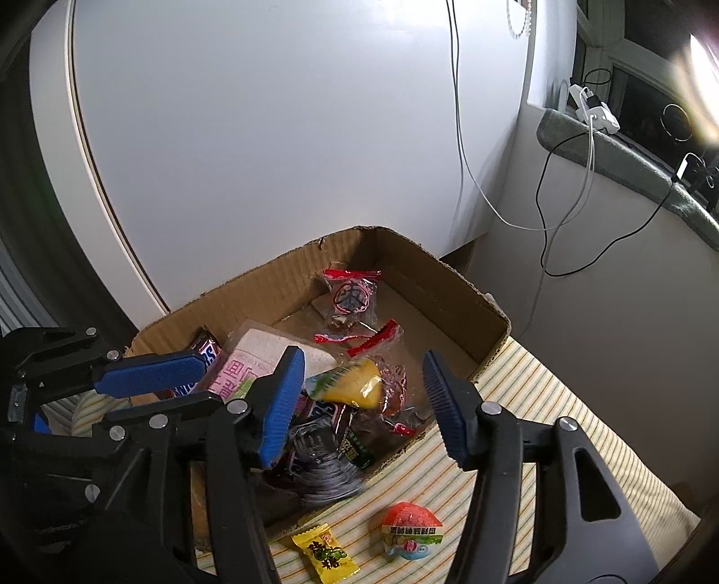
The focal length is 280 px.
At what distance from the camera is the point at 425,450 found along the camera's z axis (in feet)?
0.57

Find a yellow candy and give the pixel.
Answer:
[326, 553]

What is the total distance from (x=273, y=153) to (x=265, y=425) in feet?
0.75

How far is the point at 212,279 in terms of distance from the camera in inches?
10.32

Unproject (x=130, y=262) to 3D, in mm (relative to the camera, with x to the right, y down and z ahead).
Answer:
(-209, -19, 186)

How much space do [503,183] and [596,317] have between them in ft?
1.14

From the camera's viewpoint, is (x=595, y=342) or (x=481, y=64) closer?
(x=481, y=64)

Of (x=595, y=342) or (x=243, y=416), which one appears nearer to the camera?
(x=243, y=416)

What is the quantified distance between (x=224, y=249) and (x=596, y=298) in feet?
2.05

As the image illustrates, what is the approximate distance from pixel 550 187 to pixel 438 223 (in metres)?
0.24

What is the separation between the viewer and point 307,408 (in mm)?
149

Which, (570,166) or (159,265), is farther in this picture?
(570,166)

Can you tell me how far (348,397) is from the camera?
14.4 centimetres

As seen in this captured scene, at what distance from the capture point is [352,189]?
308mm

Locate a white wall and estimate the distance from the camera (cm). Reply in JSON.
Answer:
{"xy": [269, 135], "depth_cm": 21.0}

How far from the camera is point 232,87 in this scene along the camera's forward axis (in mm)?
162

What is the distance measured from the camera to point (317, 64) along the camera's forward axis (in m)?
0.19

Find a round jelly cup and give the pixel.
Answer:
[410,530]

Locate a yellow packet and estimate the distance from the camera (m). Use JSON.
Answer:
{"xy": [355, 382], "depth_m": 0.148}

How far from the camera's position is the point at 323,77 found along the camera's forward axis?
200 millimetres

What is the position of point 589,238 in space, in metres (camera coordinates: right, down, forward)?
(0.421, -0.084, 0.377)

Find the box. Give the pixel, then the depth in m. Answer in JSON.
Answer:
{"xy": [278, 279], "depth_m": 0.236}

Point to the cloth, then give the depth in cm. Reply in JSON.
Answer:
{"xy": [530, 391], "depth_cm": 20.1}
